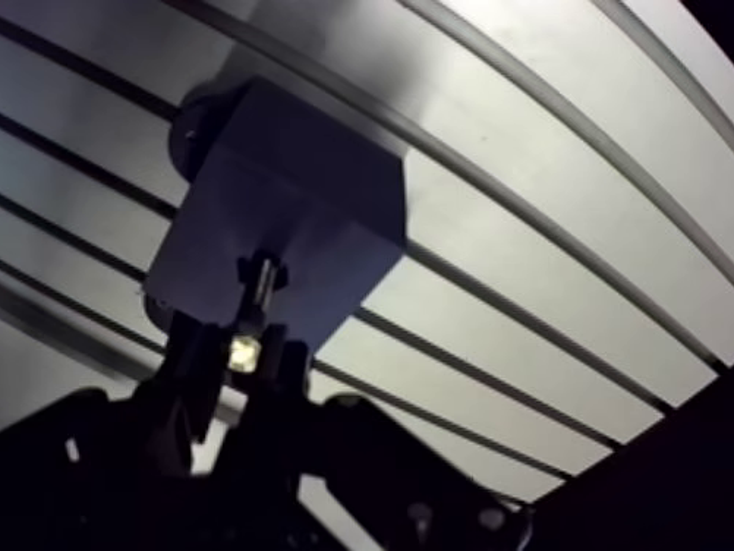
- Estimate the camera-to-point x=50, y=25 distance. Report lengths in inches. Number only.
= 8.1
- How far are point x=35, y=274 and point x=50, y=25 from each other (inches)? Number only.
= 6.1
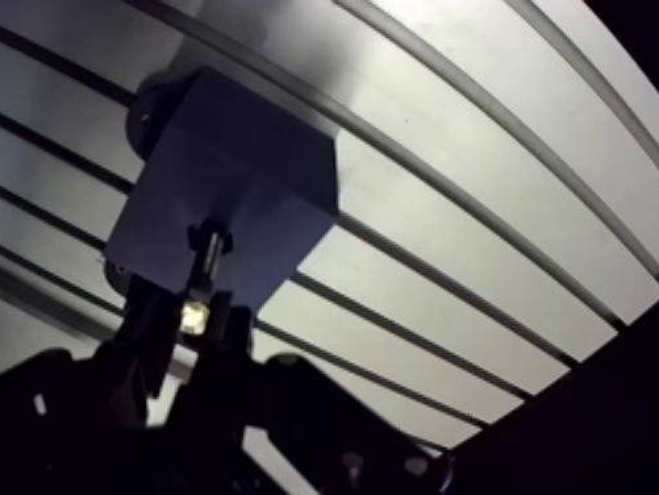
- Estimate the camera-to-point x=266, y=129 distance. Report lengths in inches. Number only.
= 8.3
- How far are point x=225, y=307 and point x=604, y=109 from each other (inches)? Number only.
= 8.5
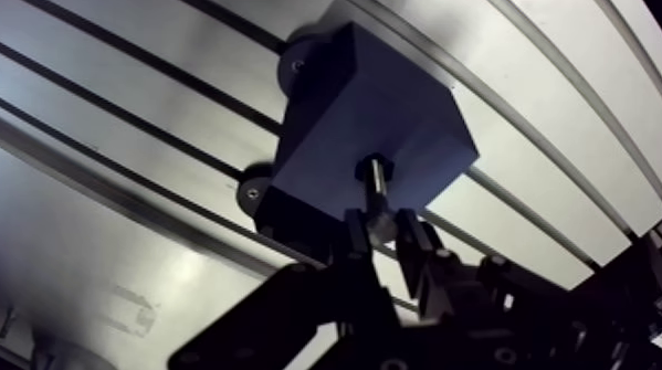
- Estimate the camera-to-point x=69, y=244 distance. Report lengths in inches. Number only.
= 13.3
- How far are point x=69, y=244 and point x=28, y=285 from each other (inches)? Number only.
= 5.5
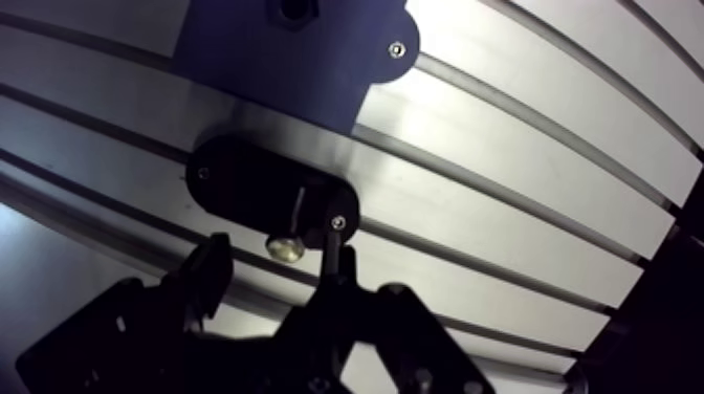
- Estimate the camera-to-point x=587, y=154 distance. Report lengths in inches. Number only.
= 8.9
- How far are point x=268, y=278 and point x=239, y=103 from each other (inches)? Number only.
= 4.5
